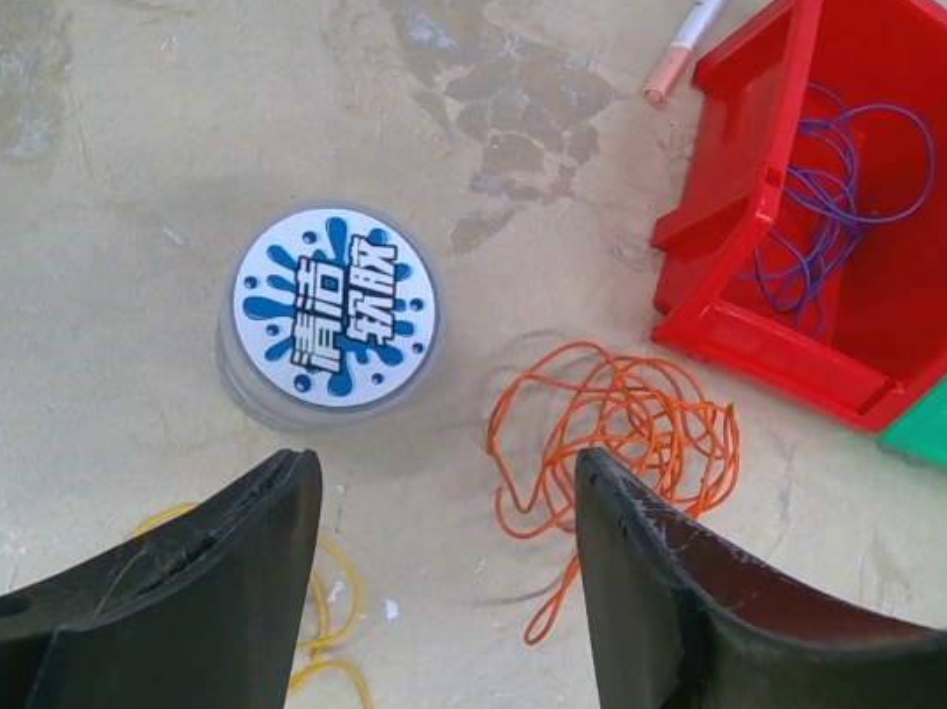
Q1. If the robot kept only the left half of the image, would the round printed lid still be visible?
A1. Yes

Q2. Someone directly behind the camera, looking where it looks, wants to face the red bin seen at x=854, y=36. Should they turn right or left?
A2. Right

